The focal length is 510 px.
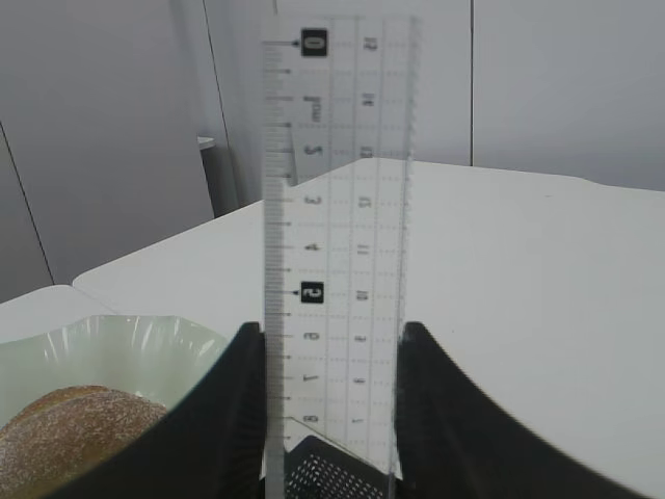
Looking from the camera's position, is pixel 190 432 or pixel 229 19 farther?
pixel 229 19

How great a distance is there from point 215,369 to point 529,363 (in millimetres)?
347

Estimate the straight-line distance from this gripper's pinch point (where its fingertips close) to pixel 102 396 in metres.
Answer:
0.24

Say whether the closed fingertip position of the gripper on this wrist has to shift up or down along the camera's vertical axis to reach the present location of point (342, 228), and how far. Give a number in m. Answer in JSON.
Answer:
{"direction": "up", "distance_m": 0.026}

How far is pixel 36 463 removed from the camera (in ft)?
0.89

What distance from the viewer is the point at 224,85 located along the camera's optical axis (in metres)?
1.44

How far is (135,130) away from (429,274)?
36.28 inches

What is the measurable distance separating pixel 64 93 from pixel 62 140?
100 millimetres

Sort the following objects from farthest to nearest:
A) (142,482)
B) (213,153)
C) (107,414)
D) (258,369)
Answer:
1. (213,153)
2. (107,414)
3. (258,369)
4. (142,482)

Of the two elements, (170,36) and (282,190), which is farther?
(170,36)

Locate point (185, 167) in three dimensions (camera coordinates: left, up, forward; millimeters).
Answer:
(386, 159, 1326)

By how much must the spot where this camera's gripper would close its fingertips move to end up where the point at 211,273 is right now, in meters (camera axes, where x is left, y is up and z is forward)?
(0.145, -0.028, 0.487)

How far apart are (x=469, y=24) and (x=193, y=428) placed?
91.7 centimetres

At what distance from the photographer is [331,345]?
0.364 ft

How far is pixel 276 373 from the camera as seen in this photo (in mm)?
112

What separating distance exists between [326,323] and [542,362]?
0.33m

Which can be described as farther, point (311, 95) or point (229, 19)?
point (229, 19)

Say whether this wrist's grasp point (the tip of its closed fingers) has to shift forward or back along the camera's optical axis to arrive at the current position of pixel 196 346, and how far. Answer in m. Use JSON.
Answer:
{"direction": "forward", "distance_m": 0.256}

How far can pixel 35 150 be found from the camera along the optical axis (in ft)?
3.48

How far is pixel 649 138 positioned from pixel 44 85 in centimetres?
110.5

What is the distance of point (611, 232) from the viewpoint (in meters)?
0.58

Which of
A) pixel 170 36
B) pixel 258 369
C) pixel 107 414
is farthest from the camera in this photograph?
pixel 170 36

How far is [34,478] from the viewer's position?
10.58 inches

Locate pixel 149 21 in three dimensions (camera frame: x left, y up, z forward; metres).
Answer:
(0.424, 0.476, 1.177)

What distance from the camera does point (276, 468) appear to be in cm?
12.0

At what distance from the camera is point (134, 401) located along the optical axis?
0.32 meters

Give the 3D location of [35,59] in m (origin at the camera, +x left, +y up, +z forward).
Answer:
(0.596, 0.338, 1.026)
